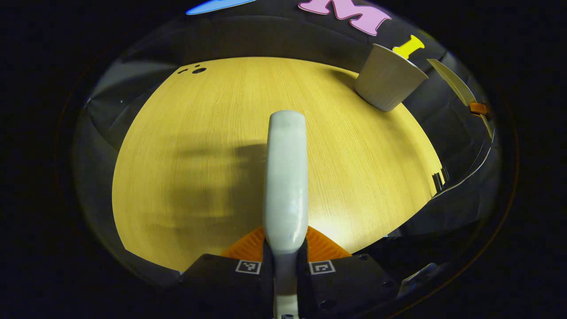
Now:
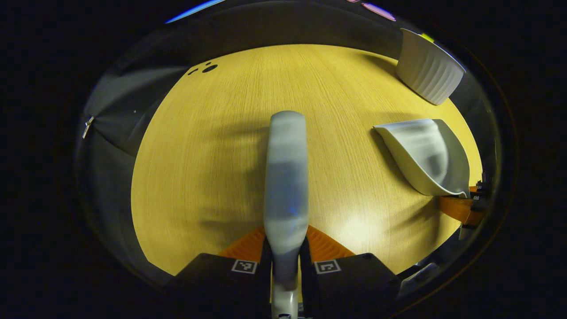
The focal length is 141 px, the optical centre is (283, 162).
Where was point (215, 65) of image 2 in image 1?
[204, 68]
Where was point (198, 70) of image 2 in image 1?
[188, 71]
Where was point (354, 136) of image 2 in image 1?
[310, 129]
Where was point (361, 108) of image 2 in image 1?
[317, 112]
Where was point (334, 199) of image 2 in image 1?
hidden
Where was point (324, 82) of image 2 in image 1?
[292, 92]
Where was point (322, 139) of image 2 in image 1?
hidden
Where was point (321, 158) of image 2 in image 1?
hidden
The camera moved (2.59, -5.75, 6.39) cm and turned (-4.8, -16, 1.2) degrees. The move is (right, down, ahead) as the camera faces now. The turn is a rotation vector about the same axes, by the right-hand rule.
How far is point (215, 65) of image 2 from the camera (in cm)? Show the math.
In image 1: (204, 68)
Lens distortion: too large to triangulate
Depth by eye ≈ 33.8 cm
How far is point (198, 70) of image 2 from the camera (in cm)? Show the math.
In image 1: (188, 71)
Lens distortion: too large to triangulate
Depth by eye ≈ 35.1 cm
